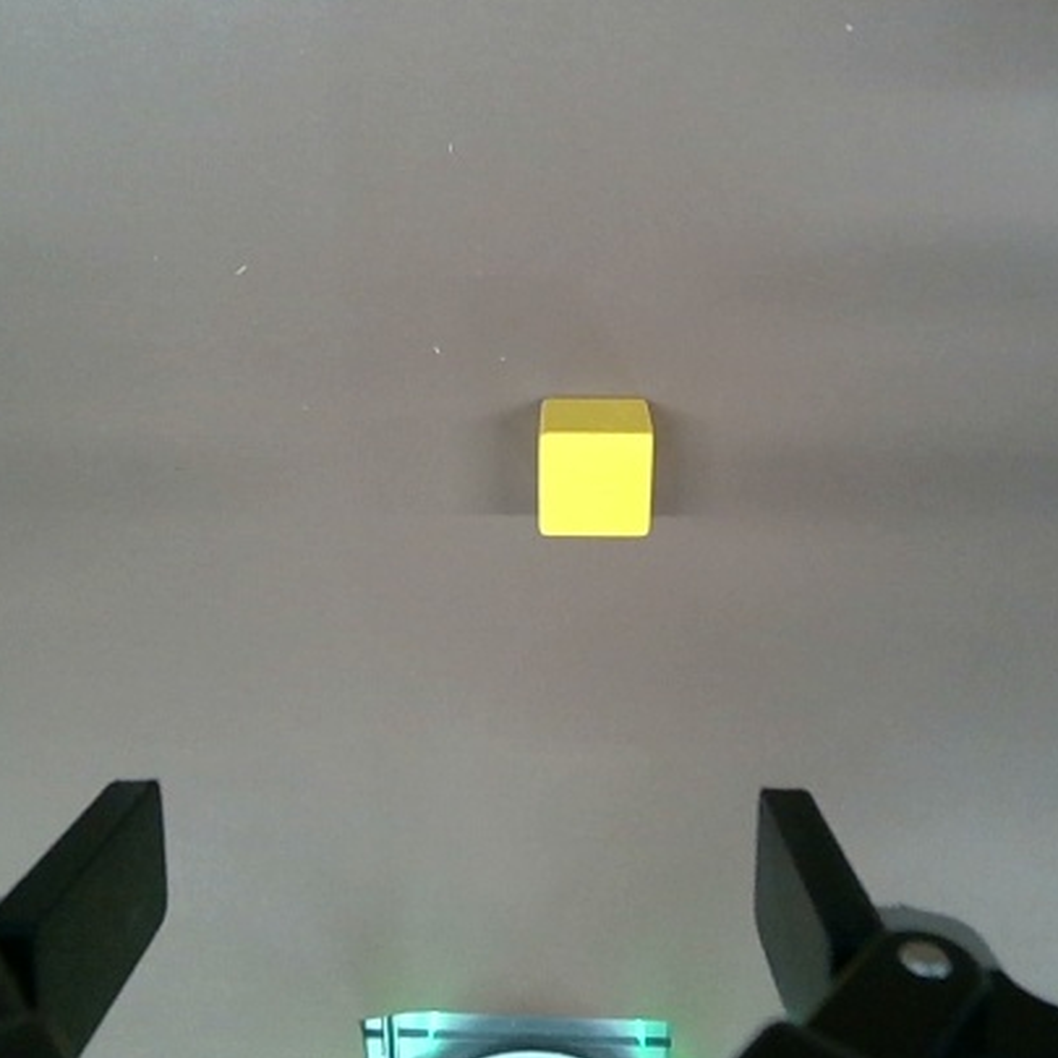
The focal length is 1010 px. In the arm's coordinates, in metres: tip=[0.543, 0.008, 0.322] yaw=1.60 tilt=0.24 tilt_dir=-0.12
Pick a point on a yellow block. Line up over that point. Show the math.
Yellow block: at (596, 440)
Going straight down, the gripper lands at: (529, 333)
Gap right in the picture ~ 0.030 m
Gap up in the picture ~ -0.036 m
Picture right, in the arm's axes = (cos(yaw), sin(yaw)) = (cos(1.60), sin(1.60)) = (-0.029, 1.000)
Picture up, in the arm's axes = (-sin(yaw), cos(yaw)) = (-1.000, -0.029)
Move = gap right * picture right + gap up * picture up = 0.030 * (-0.029, 1.000) + (-0.036) * (-1.000, -0.029) = (0.035, 0.031) m
Target = tip + move = (0.543, 0.008) + (0.035, 0.031) = (0.578, 0.039) m
Distance to move = sqrt(0.035**2 + 0.031**2) = 0.047 m
Already lined up (within 0.02 m)? 0.047 >= 0.02, so no
